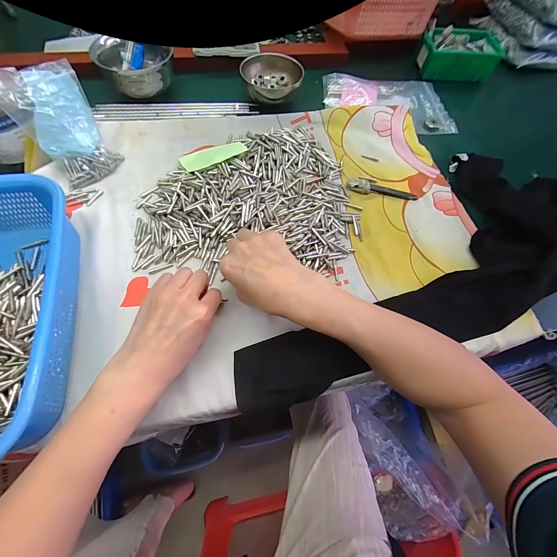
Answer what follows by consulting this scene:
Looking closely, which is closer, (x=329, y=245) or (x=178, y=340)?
(x=178, y=340)

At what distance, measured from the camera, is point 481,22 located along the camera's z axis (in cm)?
61.5

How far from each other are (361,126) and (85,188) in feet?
1.459

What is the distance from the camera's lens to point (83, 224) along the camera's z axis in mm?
356

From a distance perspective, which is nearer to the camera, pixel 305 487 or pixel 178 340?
pixel 178 340

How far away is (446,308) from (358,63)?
65.7cm

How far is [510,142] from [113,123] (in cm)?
108.1

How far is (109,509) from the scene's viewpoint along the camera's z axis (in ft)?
2.403

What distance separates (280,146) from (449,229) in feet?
0.912

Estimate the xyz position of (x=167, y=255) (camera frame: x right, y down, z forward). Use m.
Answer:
(-0.140, -0.029, 0.339)

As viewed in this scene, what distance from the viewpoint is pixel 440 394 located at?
23.5cm

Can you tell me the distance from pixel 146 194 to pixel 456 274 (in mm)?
427

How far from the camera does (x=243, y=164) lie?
392 mm

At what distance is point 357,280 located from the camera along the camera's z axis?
0.337 m

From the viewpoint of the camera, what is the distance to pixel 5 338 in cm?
26.5

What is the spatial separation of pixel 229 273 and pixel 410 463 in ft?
2.268

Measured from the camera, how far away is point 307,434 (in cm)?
52.6

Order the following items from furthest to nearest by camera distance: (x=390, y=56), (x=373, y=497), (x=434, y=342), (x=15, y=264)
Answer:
1. (x=390, y=56)
2. (x=373, y=497)
3. (x=15, y=264)
4. (x=434, y=342)

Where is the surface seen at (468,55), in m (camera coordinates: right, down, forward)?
(0.355, -0.415, 0.499)

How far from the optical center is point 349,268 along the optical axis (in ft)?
1.135

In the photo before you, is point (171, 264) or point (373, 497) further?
point (373, 497)

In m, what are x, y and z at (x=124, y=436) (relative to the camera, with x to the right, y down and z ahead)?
(-0.119, 0.122, 0.208)

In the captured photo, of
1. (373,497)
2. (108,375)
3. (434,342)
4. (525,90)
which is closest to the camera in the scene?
(108,375)
